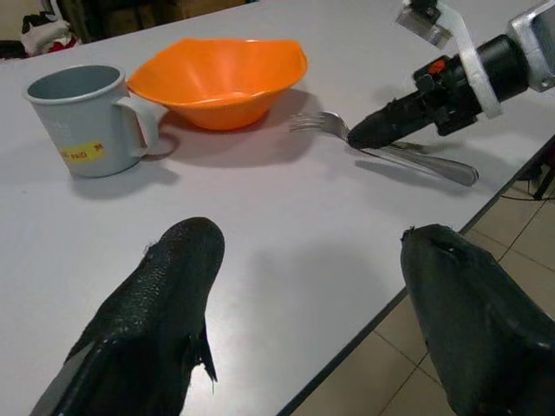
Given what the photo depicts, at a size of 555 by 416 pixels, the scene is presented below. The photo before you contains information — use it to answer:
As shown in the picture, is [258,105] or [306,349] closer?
[306,349]

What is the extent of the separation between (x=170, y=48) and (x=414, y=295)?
1.325 ft

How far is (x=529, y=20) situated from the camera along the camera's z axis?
0.230 meters

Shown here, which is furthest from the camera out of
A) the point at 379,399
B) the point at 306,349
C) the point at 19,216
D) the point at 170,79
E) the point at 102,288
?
the point at 379,399

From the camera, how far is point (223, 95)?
421mm

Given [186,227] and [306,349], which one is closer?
[186,227]

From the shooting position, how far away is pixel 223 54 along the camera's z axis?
42.1 cm

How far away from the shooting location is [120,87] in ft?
0.936

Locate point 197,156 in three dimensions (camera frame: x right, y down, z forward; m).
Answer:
(-0.082, -0.052, 0.338)

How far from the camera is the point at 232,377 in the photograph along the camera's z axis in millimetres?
188

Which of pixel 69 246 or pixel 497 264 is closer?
pixel 497 264

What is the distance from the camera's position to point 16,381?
190 millimetres

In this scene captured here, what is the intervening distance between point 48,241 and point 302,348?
0.207m

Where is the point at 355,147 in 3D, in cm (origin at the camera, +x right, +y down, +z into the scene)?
(6.9, -5.8, 33.1)

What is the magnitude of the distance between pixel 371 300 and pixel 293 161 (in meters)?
0.156

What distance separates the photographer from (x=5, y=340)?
0.682 ft

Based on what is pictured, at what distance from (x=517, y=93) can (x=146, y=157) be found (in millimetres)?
316

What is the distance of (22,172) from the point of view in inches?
12.87

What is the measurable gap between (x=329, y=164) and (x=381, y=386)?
68.2 centimetres

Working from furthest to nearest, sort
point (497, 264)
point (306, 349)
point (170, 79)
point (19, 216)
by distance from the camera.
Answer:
point (170, 79)
point (19, 216)
point (306, 349)
point (497, 264)

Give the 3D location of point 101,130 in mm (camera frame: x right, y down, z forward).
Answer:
(-148, -65, 285)

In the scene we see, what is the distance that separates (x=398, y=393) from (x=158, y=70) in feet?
2.658

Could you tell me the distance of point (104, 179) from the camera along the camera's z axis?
1.030ft
